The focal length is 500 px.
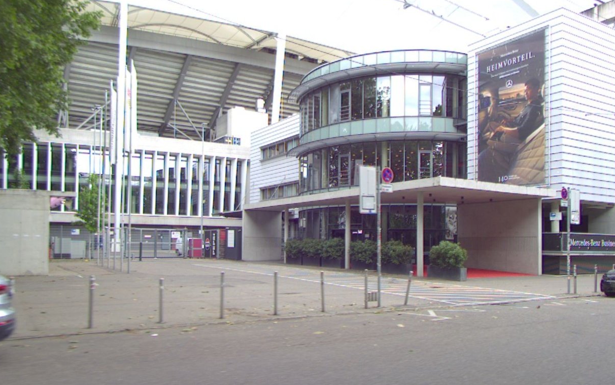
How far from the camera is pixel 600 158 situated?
105 ft

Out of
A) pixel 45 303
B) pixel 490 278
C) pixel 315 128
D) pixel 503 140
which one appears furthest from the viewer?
pixel 315 128

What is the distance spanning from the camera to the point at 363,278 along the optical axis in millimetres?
21508

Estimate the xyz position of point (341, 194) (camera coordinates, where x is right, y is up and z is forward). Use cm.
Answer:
(197, -11, 3010)

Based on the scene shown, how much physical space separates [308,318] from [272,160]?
46185 mm

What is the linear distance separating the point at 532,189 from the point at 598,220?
1101 centimetres

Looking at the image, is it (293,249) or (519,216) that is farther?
(293,249)

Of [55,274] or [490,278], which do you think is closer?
[55,274]

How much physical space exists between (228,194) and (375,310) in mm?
56979

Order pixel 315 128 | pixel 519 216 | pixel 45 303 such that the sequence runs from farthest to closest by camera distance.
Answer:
1. pixel 315 128
2. pixel 519 216
3. pixel 45 303

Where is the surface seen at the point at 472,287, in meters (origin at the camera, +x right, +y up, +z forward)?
(6.05, -3.39, 18.68)

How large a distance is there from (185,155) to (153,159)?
15.7ft

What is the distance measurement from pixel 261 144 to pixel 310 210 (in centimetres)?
2149

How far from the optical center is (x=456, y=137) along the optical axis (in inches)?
1424

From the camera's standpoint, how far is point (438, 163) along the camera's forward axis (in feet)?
142

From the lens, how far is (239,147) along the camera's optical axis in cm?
6743

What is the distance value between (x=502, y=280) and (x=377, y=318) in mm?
13611

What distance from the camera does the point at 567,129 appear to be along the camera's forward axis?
30128mm

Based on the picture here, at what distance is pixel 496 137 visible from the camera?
3278 centimetres

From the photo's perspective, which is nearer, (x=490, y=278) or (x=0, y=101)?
(x=0, y=101)

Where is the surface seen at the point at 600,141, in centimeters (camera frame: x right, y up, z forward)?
(1778, 291, 3208)

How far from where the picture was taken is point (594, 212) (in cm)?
3571

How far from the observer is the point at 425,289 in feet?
57.6
